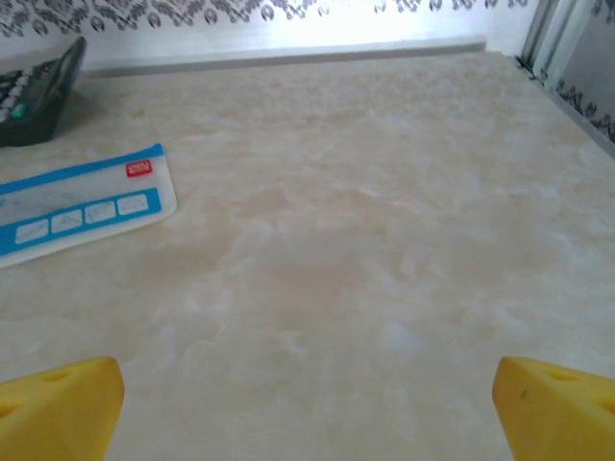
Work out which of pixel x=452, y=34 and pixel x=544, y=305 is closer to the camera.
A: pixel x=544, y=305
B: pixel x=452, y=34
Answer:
A
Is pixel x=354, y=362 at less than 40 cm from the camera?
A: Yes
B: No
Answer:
A
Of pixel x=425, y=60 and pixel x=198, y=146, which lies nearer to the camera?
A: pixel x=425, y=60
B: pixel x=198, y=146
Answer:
B
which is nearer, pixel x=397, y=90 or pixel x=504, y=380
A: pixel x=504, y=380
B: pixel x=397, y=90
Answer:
A
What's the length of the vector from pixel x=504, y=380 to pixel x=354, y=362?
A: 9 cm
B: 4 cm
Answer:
A
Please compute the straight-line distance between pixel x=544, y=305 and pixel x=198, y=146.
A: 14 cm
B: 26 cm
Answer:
B
